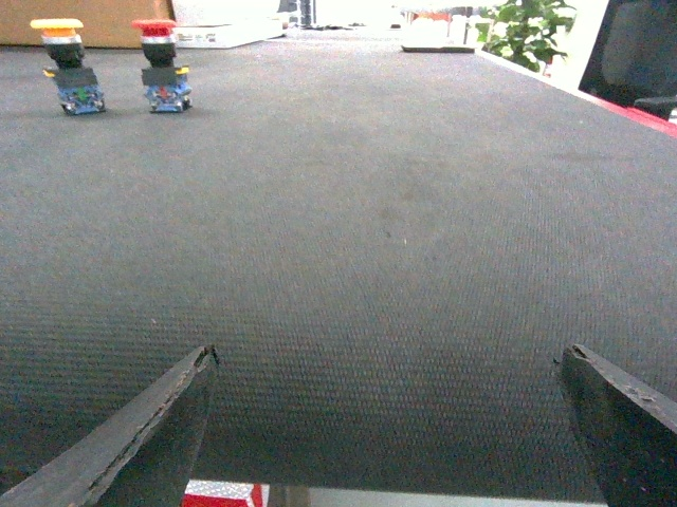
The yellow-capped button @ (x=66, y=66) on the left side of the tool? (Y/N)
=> Y
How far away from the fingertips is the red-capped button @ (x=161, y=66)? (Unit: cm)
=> 39.5 centimetres
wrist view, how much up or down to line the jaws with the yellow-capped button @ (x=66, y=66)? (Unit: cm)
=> 3.1 centimetres up
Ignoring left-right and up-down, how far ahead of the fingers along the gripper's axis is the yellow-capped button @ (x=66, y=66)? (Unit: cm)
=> 33.6 centimetres
